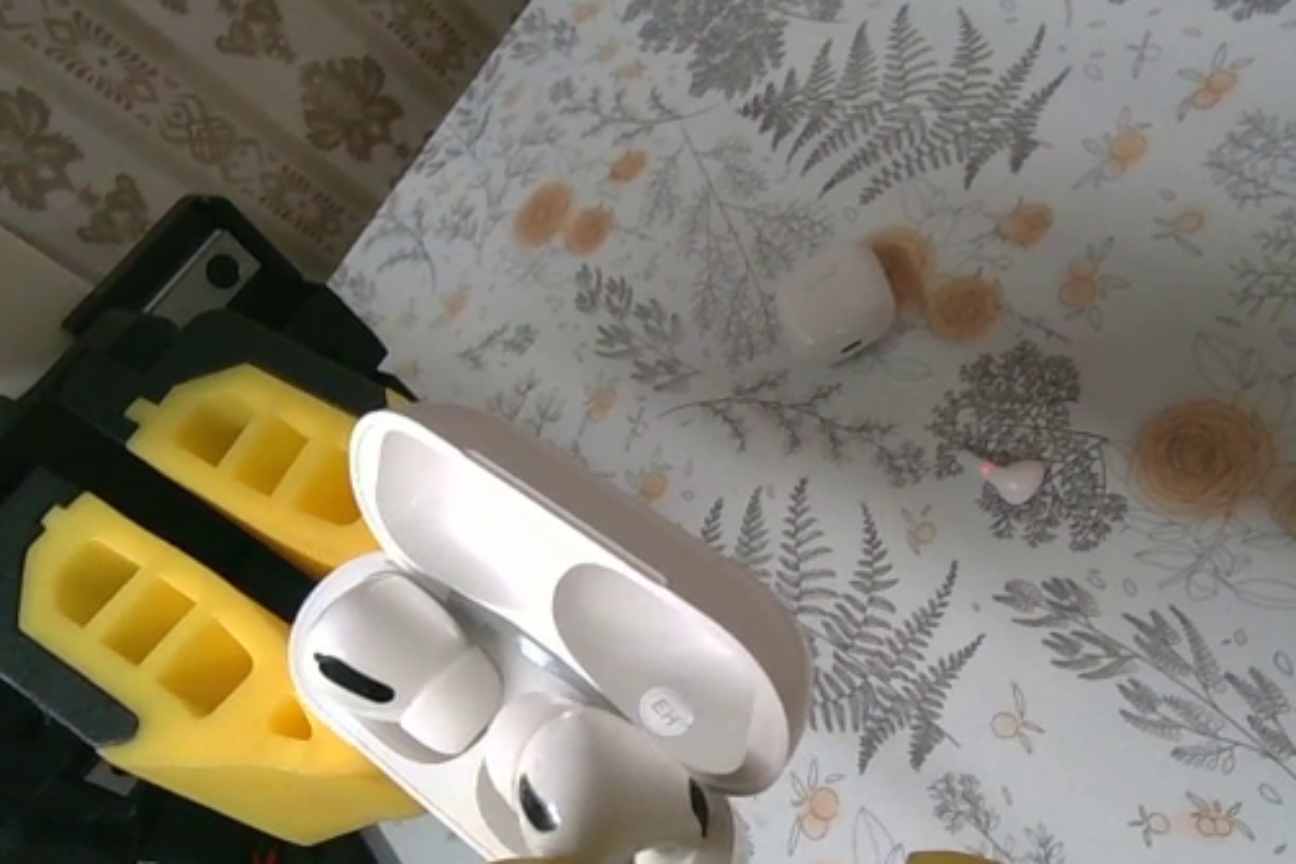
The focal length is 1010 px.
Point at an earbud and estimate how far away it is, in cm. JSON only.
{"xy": [389, 649], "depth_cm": 10.7}
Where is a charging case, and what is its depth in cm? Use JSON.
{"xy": [595, 603], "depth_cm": 10.0}
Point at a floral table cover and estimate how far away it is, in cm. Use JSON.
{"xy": [1179, 165], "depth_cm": 35.5}
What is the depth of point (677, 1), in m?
0.543
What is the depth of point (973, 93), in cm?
41.5
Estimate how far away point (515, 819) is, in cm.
11.0
